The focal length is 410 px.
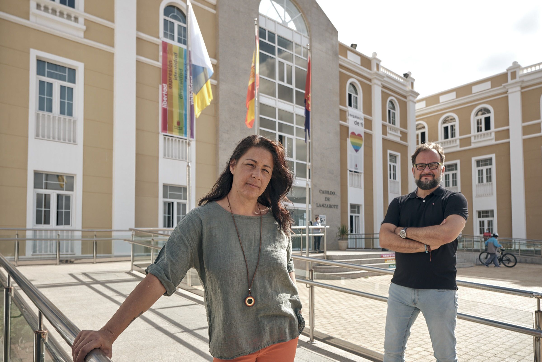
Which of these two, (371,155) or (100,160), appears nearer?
(100,160)

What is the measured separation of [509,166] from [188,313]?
28.8 meters

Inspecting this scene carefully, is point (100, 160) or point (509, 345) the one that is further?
point (100, 160)

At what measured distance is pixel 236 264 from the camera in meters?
1.72

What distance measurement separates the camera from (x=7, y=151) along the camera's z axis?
1256cm

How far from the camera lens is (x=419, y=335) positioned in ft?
12.2

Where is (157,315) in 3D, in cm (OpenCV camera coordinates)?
(-156, 185, 561)

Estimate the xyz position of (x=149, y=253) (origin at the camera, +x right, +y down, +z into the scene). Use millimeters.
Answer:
(-2709, 1613, 9117)

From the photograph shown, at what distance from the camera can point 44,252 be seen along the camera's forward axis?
475 inches

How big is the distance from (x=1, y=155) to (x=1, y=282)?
10.5 m

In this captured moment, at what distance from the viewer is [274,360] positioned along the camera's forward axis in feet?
5.89

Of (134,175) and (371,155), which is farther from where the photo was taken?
(371,155)

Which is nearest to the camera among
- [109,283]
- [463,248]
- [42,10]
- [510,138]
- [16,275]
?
[16,275]

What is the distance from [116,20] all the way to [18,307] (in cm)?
1442

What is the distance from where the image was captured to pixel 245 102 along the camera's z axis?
61.7 feet

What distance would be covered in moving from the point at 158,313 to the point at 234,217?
4.49 meters

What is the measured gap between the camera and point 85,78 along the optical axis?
14.4 metres

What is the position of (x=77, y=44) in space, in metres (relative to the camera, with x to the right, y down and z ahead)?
(-6.78, -4.78, 14.31)

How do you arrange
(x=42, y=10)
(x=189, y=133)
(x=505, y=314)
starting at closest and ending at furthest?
(x=505, y=314)
(x=189, y=133)
(x=42, y=10)

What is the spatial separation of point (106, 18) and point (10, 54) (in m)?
3.67

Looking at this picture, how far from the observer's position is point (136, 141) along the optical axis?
50.9 feet

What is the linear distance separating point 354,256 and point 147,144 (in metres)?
9.22

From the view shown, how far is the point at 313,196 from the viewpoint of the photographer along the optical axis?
21.9m
